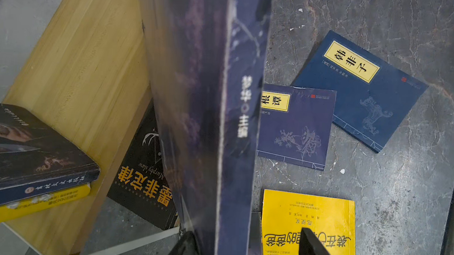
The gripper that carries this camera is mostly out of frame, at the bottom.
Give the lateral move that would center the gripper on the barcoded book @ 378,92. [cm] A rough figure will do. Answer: The left/right displacement of the barcoded book @ 378,92 relative to the tool tip is 23 centimeters to the right.
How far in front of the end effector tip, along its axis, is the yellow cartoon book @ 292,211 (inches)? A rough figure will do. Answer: Looking down the gripper's axis, the fingertips are behind the yellow cartoon book @ 292,211 by 7 inches.
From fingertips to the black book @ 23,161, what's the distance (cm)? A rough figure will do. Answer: The black book @ 23,161 is located 19 centimeters from the end effector's fingertips.
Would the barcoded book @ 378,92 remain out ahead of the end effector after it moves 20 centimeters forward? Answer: yep
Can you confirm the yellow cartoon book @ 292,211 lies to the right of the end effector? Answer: yep
